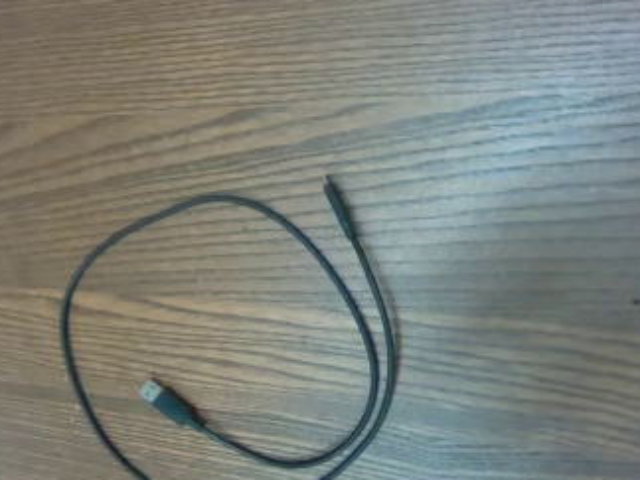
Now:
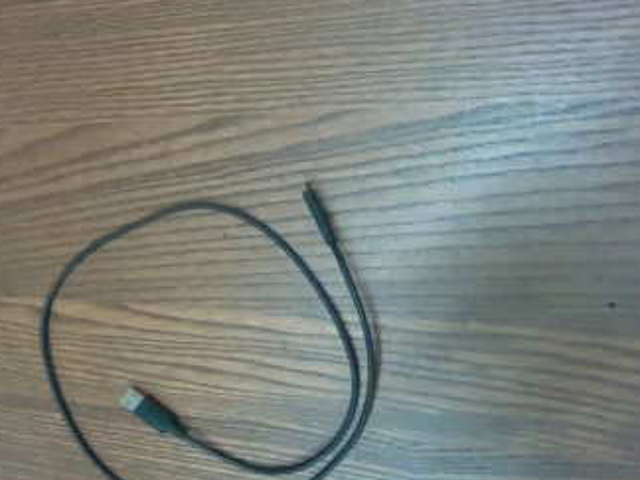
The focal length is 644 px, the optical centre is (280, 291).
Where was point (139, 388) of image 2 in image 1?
[158, 380]
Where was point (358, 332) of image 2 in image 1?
[378, 327]
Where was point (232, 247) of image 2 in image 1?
[251, 241]
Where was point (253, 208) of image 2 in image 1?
[273, 201]
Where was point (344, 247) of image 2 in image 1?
[364, 241]
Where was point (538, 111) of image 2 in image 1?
[563, 104]
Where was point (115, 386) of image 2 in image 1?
[134, 378]
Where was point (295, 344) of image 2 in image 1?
[314, 338]
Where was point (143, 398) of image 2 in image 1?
[162, 390]
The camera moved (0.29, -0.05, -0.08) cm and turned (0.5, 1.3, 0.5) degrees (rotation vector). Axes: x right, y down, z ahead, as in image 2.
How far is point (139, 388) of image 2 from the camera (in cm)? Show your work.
Same point in image 1: (158, 380)
Lens distortion: small
Corrected for the turn = (158, 380) rotated by (-0.5, -1.3, -0.5) degrees = (143, 387)
Disparity in x = 143 - 139 = 4 px, too small to triangulate
Estimated depth ≈ 43.3 cm
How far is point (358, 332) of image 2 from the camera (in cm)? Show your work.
Same point in image 1: (378, 327)
Lens distortion: small
Corrected for the turn = (378, 327) rotated by (-0.5, -1.3, -0.5) degrees = (363, 332)
Disparity in x = 363 - 358 = 5 px, too small to triangulate
Estimated depth ≈ 38.1 cm
